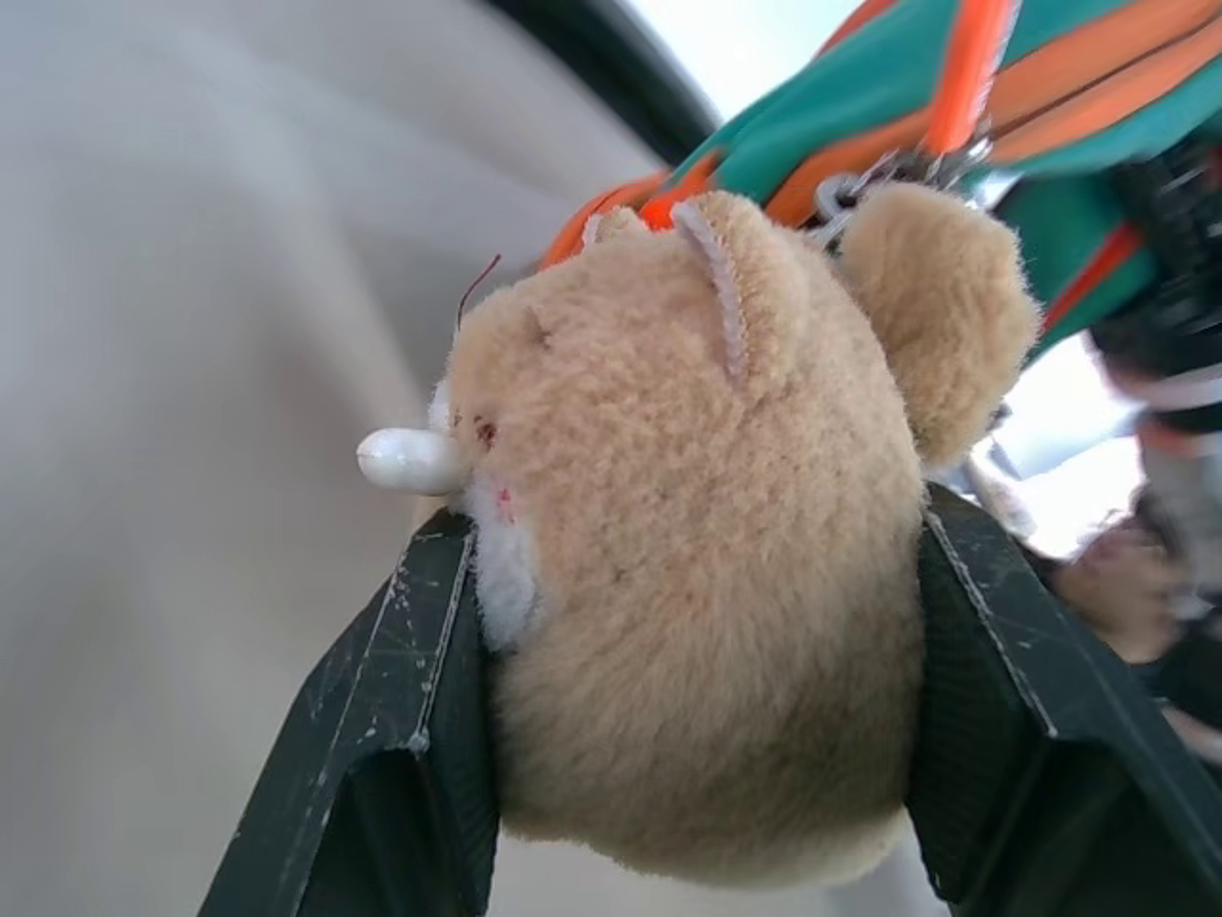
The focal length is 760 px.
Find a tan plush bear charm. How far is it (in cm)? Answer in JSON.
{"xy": [728, 556], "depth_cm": 7.0}
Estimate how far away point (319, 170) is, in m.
0.236
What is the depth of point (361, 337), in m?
0.213
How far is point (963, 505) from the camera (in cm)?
7.8
